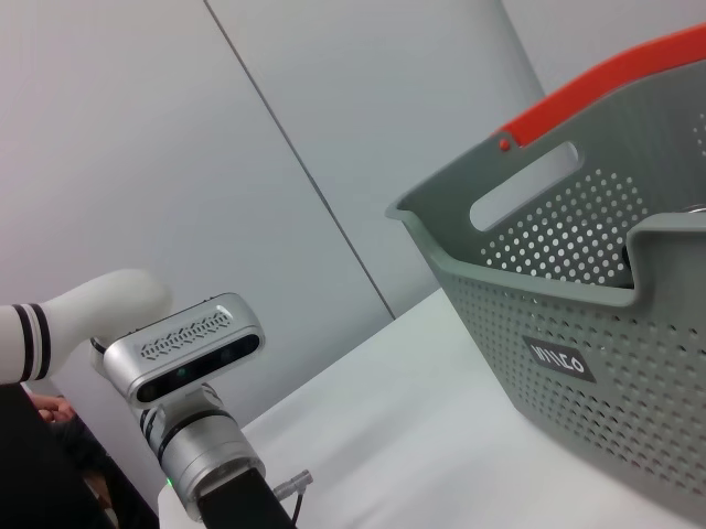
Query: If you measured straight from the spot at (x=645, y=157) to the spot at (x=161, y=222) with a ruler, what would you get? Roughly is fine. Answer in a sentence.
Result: distance from the spot at (x=645, y=157) to the spot at (x=161, y=222) is roughly 55 cm
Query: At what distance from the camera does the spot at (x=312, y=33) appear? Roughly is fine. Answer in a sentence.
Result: The depth of the spot at (x=312, y=33) is 84 cm.
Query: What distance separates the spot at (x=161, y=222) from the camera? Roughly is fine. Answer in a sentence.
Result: The image puts the spot at (x=161, y=222) at a depth of 82 cm.
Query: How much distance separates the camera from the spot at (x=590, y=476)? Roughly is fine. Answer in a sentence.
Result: The image puts the spot at (x=590, y=476) at a depth of 43 cm.
